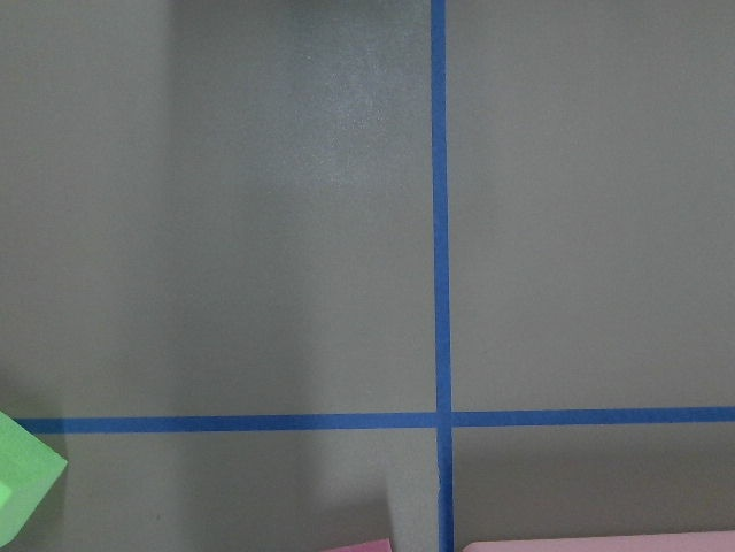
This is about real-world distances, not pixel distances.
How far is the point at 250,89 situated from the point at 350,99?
0.227ft

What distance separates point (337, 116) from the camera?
0.365 metres

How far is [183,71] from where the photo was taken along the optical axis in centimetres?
36.5

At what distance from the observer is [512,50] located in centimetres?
37.0

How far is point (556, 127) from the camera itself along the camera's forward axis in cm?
36.7

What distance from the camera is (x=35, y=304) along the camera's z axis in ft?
1.156

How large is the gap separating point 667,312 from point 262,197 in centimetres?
28.6

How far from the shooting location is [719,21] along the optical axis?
0.374 m

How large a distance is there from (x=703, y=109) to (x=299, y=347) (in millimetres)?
326

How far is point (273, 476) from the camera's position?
1.141 feet

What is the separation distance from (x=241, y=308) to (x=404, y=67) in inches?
7.89

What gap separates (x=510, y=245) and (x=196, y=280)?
21.3 centimetres

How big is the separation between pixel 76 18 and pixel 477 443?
0.399 metres

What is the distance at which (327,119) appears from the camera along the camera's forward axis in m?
0.365

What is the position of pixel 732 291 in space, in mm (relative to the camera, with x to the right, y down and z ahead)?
(249, 12, 361)

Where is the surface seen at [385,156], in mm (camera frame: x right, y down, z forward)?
(12, -80, 363)

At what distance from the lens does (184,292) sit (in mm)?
355

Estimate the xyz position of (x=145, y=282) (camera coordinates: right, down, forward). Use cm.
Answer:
(-14.9, 0.5, 35.5)
